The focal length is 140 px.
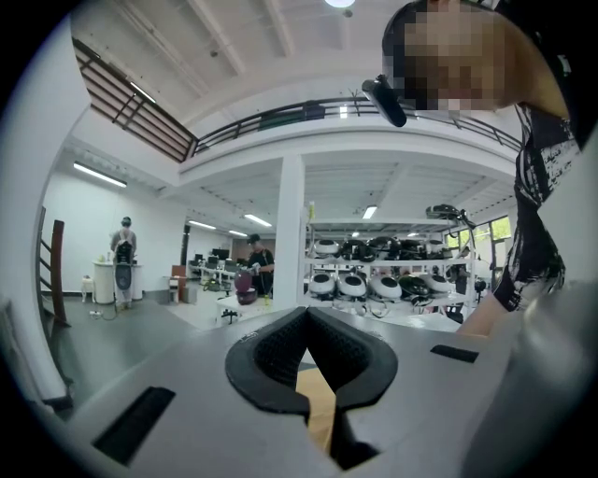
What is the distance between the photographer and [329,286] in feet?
4.662

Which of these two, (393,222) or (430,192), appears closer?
(393,222)

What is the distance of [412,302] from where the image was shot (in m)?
1.071

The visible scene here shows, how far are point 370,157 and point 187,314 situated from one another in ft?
13.876

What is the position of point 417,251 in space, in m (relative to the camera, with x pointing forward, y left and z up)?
(1.238, -1.201, -0.148)

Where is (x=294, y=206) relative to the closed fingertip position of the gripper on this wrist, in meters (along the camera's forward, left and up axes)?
(1.347, 0.089, 0.377)

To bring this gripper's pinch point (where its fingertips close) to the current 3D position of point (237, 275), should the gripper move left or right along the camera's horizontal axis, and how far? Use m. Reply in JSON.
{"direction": "left", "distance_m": 0.873}

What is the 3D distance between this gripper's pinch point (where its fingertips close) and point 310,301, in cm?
138.9

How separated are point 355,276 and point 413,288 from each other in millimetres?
623

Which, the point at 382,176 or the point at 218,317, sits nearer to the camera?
the point at 218,317

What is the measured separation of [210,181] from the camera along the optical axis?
6.787 feet

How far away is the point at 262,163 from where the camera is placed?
1687 mm

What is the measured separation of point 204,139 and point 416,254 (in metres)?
4.331

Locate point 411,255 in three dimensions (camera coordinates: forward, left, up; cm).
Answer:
(128.7, -116.7, -19.2)

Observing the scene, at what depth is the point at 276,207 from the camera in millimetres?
3818

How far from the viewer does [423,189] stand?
2288 millimetres

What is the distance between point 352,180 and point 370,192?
2.053 ft

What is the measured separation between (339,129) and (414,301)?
1.995 metres

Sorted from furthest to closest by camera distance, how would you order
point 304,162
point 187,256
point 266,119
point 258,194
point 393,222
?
point 187,256
point 258,194
point 266,119
point 304,162
point 393,222

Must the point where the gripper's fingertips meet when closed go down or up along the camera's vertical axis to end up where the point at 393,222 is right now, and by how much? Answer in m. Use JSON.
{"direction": "up", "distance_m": 0.208}

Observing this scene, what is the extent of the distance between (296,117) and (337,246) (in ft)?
6.961

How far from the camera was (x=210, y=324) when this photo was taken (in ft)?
7.127

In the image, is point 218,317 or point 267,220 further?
point 267,220

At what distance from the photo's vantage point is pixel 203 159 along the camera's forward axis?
187.2 cm

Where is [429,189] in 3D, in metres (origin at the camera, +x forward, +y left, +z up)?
(2.275, -2.646, 0.996)

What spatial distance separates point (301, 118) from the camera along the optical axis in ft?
5.980

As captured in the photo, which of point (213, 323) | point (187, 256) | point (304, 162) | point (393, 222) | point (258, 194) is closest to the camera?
point (393, 222)
